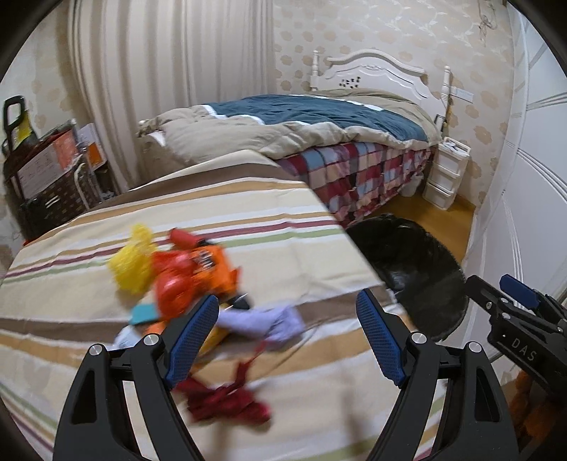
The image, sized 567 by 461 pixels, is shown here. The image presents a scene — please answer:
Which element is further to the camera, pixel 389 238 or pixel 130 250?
pixel 389 238

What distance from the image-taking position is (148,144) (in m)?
1.16

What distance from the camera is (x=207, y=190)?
344mm

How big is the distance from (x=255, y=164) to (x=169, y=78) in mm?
1776

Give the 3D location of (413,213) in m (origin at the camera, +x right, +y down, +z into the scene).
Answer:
(0.958, -0.187, 1.411)

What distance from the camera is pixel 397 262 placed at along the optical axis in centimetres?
43.7

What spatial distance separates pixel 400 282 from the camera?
0.42 m

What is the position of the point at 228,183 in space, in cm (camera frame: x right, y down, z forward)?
(-9.6, -9.3, 35.3)

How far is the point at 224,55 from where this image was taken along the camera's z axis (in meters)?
1.47

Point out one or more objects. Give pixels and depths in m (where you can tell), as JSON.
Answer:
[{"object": "striped cloth", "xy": [88, 294]}, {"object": "bin", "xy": [418, 269], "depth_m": 0.404}, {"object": "bed", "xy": [319, 124], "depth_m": 0.543}]

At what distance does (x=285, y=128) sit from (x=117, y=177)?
65.87 inches

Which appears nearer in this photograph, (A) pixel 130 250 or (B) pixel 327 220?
(A) pixel 130 250

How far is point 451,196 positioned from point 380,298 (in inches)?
70.30

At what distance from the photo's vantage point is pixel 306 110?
747mm

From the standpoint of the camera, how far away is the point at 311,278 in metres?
0.21

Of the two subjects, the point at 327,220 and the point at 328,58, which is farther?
the point at 328,58

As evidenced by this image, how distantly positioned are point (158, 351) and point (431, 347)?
0.10 meters

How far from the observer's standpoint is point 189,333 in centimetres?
7.9
